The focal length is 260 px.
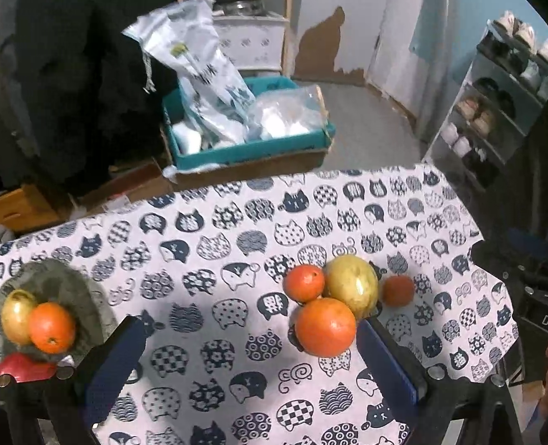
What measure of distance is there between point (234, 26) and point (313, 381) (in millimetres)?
761

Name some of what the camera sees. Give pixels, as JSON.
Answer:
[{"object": "red fruit", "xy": [24, 367]}]

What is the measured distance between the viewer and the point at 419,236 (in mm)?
393

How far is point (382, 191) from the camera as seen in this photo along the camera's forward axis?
0.418 m

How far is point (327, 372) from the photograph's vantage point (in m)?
0.255

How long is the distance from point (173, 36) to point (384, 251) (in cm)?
51.8

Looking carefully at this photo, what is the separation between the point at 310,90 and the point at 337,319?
1.428 ft

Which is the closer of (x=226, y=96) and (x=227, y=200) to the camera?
(x=227, y=200)

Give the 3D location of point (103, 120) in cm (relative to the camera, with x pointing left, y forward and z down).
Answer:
(39.0, 47.1, -25.2)

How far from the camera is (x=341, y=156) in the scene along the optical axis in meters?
1.096

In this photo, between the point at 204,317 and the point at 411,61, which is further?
the point at 411,61

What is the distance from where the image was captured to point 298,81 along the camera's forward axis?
154.4 centimetres

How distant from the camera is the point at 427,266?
36.1cm

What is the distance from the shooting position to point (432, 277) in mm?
349

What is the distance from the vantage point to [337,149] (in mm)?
1123

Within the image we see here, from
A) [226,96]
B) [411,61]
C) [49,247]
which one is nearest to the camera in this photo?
[49,247]

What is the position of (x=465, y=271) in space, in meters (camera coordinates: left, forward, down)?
(-0.339, 0.353, 0.077)

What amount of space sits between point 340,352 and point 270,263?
0.473 ft
